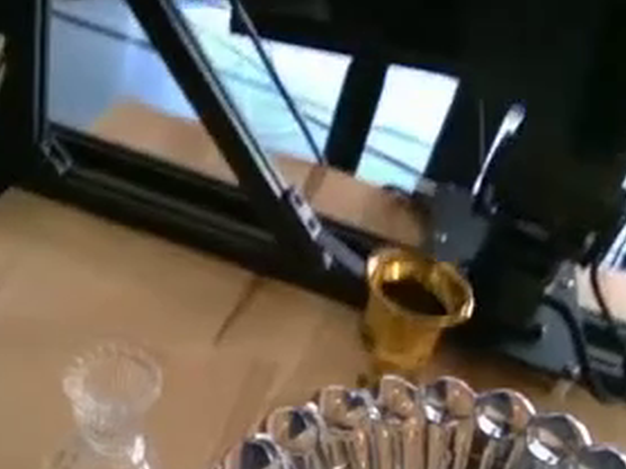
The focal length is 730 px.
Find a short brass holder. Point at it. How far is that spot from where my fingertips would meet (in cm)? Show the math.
Where the fingertips would meet: pixel (395, 448), depth: about 10.9 cm
Short brass holder: pixel (417, 301), depth: about 21.7 cm
Ahead = object depth - fingertip depth = 21.7 - 10.9 = 10.8 cm
Right of the fingertips: about 1.7 cm
Down from the fingertips: about -2.5 cm
Straight-line distance = sqrt(ahead^2 + right^2 + down^2) = sqrt(10.8^2 + 1.7^2 + (-2.5)^2) = 11.2 cm
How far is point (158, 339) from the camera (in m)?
0.44
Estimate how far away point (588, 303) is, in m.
0.56
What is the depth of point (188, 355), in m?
0.44
